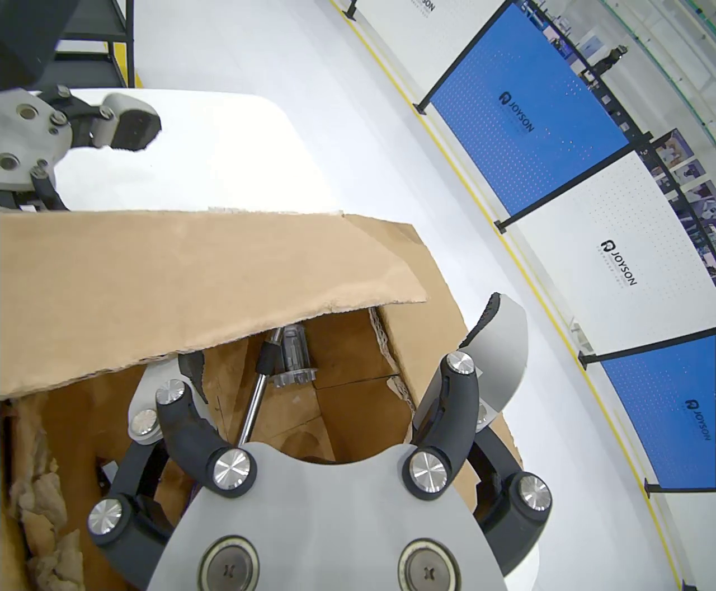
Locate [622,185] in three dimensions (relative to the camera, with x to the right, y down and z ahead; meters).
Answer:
(2.096, -0.819, 1.785)

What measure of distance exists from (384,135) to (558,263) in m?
1.876

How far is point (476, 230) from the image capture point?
217.4cm

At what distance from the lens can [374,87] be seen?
2.266 metres

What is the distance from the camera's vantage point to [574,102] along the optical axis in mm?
1793

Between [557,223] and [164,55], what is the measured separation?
2972mm

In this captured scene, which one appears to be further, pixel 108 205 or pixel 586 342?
pixel 586 342

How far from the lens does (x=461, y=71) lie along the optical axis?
2.222 metres

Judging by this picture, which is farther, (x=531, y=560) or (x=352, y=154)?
(x=352, y=154)

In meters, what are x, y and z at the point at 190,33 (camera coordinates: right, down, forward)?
(-0.880, -1.552, 1.474)

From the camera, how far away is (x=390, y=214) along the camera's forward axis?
169.6 centimetres

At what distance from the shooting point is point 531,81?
1921 millimetres

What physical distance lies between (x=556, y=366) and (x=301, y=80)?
2857mm

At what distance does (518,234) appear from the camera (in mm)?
2406

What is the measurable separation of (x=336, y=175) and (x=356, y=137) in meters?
0.485

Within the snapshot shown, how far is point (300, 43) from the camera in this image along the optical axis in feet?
6.534

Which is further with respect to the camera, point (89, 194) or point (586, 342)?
point (586, 342)

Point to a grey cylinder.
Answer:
(288,352)
